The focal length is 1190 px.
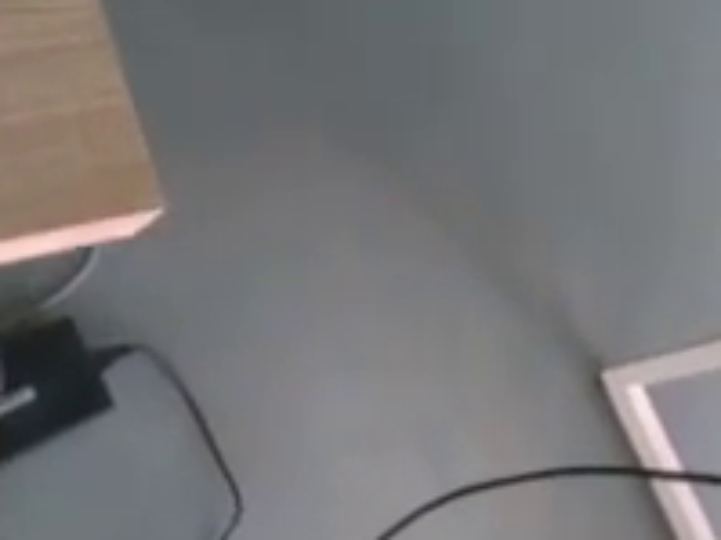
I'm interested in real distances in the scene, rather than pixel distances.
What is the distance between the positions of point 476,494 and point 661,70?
815mm

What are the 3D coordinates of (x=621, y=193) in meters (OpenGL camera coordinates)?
(0.388, 0.108, -1.769)

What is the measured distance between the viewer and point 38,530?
3.713 feet

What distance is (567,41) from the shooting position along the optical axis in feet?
5.898

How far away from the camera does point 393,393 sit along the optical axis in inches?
56.44

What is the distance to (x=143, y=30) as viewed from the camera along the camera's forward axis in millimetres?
1401

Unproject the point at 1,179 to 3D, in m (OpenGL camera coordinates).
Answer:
(-0.108, 0.026, -0.361)

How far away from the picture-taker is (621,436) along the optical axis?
1608mm

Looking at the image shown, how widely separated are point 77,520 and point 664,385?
0.910m

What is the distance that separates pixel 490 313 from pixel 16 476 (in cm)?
67.7

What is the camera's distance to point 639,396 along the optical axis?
1.615 meters

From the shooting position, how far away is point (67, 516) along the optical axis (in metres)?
1.153

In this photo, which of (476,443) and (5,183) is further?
(476,443)

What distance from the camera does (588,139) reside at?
176.4 cm

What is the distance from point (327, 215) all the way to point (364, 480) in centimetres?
33.1

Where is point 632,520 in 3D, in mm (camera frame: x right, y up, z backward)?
(373, -343, -1580)

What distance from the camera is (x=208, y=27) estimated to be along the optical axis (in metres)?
1.456

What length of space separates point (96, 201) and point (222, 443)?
0.935 m

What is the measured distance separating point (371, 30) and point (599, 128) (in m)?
0.404
